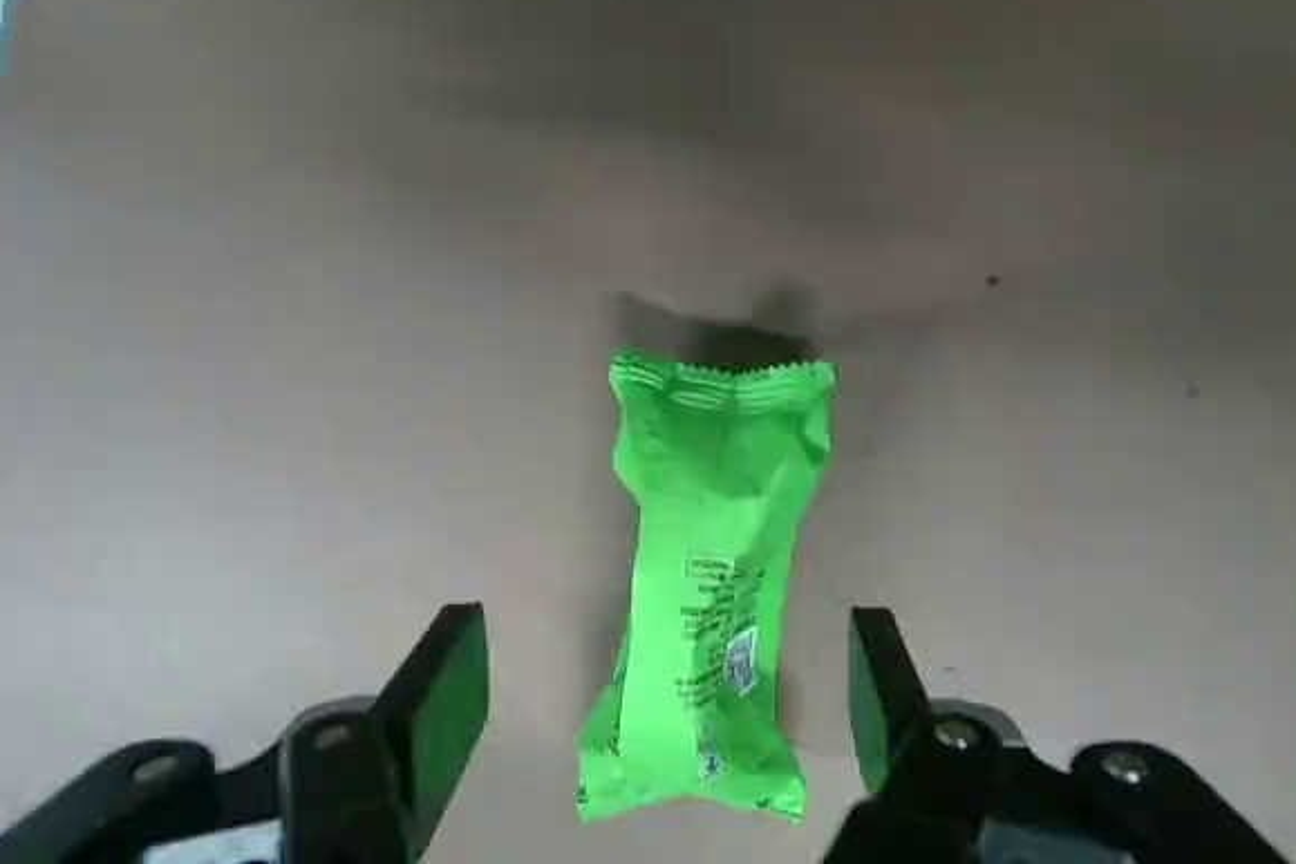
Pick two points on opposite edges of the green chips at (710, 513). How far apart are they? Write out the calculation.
Actual size ≈ 11.5 cm
Opposite edges: (689, 799), (725, 323)
Apparent size = √((725 − 689)² + (799 − 323)²) = 477 px
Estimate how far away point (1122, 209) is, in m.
0.21
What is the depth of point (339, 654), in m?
0.26
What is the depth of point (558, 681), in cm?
24.5
